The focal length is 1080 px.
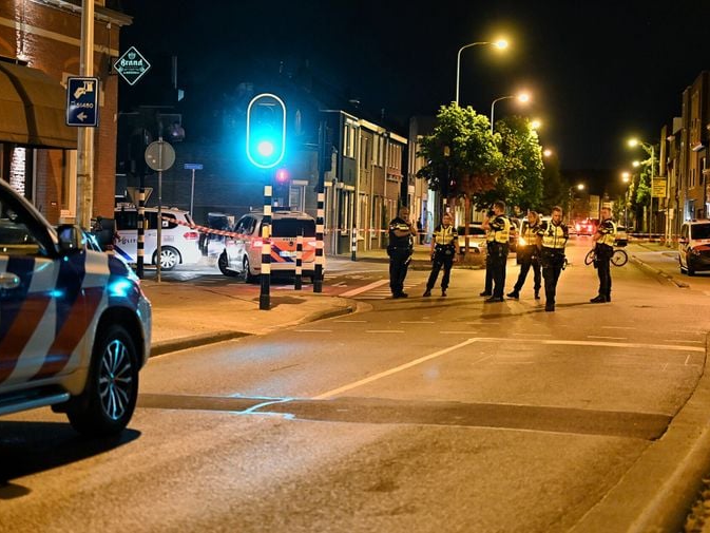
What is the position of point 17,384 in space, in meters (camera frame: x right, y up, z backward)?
(-2.13, -0.74, -6.82)

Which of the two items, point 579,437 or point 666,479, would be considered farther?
point 579,437

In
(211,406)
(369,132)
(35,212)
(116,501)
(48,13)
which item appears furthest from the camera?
(369,132)

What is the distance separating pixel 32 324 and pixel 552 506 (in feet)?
11.1

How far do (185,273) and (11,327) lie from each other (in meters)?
21.8

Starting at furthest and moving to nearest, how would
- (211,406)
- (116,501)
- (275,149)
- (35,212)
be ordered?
(275,149), (211,406), (35,212), (116,501)

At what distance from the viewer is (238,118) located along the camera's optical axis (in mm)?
43249

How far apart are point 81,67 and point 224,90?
30.5m

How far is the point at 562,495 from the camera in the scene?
6.40 meters

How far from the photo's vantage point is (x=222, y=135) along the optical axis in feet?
142

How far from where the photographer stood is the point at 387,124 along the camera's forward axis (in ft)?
185

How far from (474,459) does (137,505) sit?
234cm

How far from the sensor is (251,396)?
976 centimetres

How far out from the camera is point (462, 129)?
40718 mm

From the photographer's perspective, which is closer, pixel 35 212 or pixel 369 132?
pixel 35 212

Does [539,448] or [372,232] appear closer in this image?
[539,448]

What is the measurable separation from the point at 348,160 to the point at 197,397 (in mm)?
37088

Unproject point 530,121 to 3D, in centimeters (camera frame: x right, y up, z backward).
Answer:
(1071, 884, -6639)

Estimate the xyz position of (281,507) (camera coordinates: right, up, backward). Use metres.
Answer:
(-0.41, -1.33, -6.01)

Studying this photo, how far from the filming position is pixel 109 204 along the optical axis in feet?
79.7

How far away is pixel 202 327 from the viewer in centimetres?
1515

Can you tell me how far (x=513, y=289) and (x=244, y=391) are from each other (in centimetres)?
1475

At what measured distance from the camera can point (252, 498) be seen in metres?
6.19
